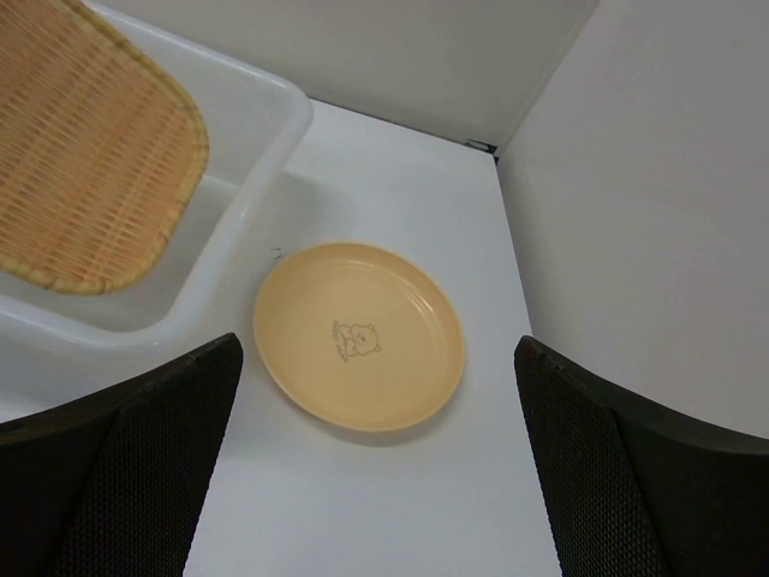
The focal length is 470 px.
Question: Tell me the distance between the camera and the plate located at (358, 335).
Answer: 17.5 inches or so.

Question: 3 inches of clearance, enough for the plate located at (358, 335)?
Answer: no

Question: Distance, the woven tray located at (105, 141) to the plastic bin located at (257, 114)?
Answer: I get 6.2 inches.

